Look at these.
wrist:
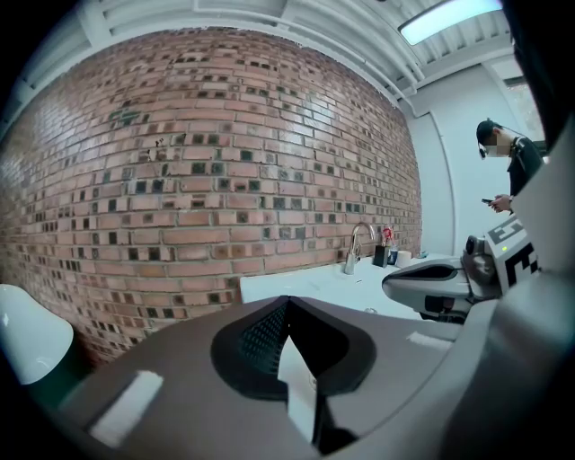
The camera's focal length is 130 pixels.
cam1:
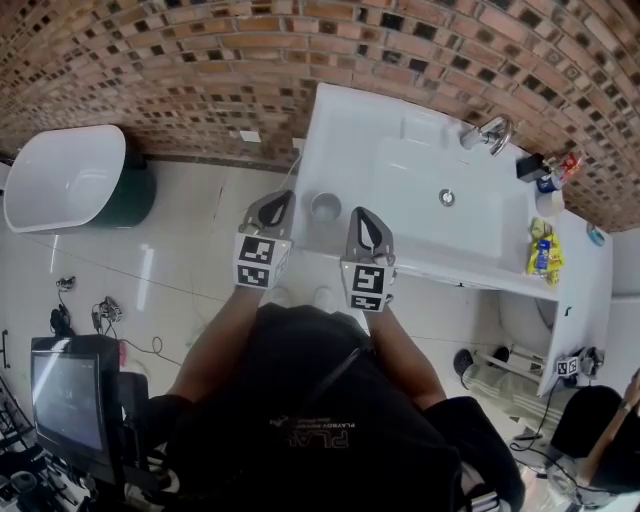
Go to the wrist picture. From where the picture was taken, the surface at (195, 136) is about 15.5 inches away.
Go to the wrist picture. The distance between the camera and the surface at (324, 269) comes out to 24.3 inches.
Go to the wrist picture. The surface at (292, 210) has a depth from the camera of 22.0 inches.
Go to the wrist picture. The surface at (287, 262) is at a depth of 22.1 inches.
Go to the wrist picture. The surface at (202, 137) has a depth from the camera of 16.0 inches.
